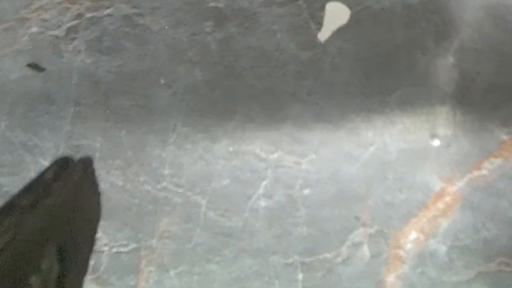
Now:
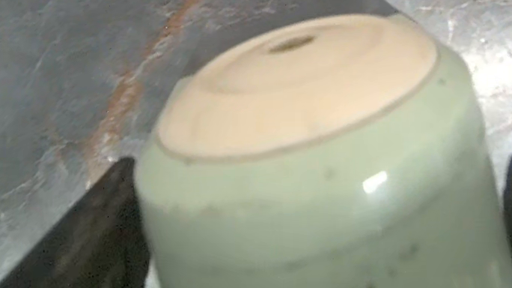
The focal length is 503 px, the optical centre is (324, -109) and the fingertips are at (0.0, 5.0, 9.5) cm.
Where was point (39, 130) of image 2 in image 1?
[355, 209]
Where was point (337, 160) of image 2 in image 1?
out of view
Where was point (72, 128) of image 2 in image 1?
[386, 217]
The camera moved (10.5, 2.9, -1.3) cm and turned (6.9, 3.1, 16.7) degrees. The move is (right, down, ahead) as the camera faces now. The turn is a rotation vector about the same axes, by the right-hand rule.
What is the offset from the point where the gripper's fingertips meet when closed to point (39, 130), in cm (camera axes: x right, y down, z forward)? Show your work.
Match in image 1: (355, 209)
Lens distortion: small
With the camera's turn undone = (355, 209) rotated by (-6.9, -3.1, -16.7) degrees = (436, 277)
Shift in x = 436 - 39 = 397 px
Pixels from centre = 436 - 324 = 112 px
Depth = (focal length * move right - pixels from centre * move ahead) / shift = (503 * 10.5 - 112 * (-1.3)) / 397 = (5281.5 - (-145.6)) / 397 = 5427.1 / 397 = 13.7 cm
Right of the camera ≈ -7.8 cm
Down from the camera ≈ 6.1 cm
Offset = (right, down, depth) - fingertips = (-7.8, 6.1, 13.7) - (0.0, 5.0, 9.5) = (-7.8, 1.1, 4.2) cm
Between the fingers? no
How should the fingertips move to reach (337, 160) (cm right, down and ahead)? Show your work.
Match in image 1: out of view, so can't triangulate
Depth ≈ 6.3 cm
Right of the camera ≈ 0.2 cm
Down from the camera ≈ 3.2 cm
Offset = (right, down, depth) - fingertips = (0.2, 3.2, 6.3) - (0.0, 5.0, 9.5) = (0.2, -1.8, -3.2) cm
Between the fingers? no
